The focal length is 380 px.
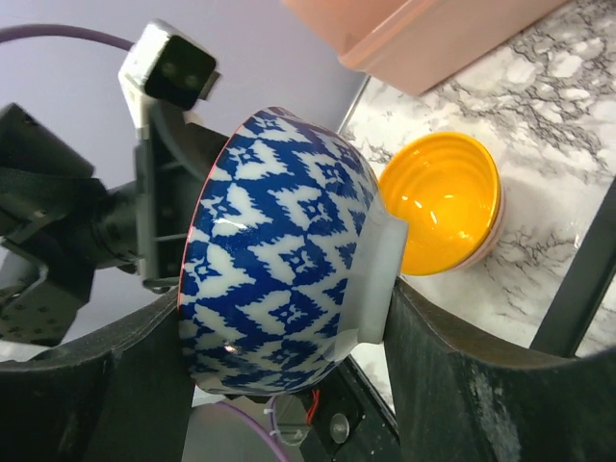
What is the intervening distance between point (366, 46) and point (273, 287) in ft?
1.17

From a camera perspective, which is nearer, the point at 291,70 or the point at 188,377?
the point at 188,377

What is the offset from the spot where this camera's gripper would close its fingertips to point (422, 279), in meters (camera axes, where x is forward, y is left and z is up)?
(0.243, -0.122, -0.029)

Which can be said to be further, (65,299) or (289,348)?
(65,299)

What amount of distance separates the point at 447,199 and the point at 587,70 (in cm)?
15.4

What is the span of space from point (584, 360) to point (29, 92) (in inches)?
24.20

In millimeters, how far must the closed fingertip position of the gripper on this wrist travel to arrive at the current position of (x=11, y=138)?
188

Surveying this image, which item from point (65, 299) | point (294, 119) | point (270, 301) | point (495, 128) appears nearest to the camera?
point (270, 301)

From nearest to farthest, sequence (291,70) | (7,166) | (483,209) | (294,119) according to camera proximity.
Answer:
1. (294,119)
2. (7,166)
3. (483,209)
4. (291,70)

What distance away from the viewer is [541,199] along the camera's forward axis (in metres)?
0.32

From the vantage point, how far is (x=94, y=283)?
624 mm

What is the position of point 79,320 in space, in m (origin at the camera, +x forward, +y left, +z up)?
(0.640, 0.396, -0.149)

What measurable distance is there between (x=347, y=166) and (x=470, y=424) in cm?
8.2

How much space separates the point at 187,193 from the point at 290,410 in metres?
0.39

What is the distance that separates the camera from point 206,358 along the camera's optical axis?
10.8 cm

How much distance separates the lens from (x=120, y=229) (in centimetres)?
23.7

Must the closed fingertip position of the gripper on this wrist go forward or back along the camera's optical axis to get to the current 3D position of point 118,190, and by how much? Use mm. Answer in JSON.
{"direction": "forward", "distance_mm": 98}

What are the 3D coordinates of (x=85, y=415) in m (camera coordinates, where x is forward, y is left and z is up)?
(0.063, 0.038, -0.031)

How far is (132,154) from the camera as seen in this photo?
560mm

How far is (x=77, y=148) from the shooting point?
0.53m

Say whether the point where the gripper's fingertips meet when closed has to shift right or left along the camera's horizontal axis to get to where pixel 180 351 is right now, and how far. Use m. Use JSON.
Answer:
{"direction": "left", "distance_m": 0.032}

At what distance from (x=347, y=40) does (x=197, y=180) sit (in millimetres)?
282

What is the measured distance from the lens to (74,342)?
85 millimetres

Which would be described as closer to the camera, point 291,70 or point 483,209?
point 483,209

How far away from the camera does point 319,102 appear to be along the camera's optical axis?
2.077 feet

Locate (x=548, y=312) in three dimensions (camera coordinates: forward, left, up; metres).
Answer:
(0.220, -0.140, -0.047)

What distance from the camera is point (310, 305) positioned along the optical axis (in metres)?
0.10
